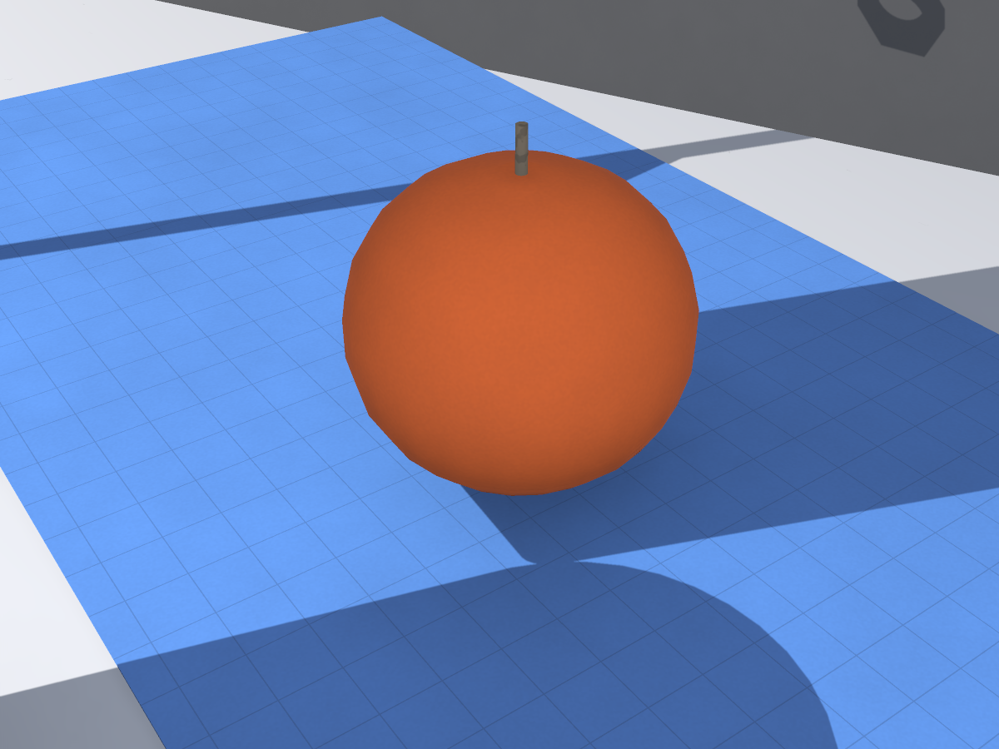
The range from the camera to the spot at (403,248) is 230 millimetres.
Measured from the camera, the spot at (668,91) sits behind the spot at (397,415) by 504 millimetres.
Seen from the camera, the spot at (469,29) lies at a depth of 789 millimetres.
The spot at (359,230) lies at roughly 362 millimetres from the camera.
From the lens, the spot at (801,657) is about 224 millimetres away.
Seen from the camera, the spot at (285,195) lies at a depth of 381 millimetres.
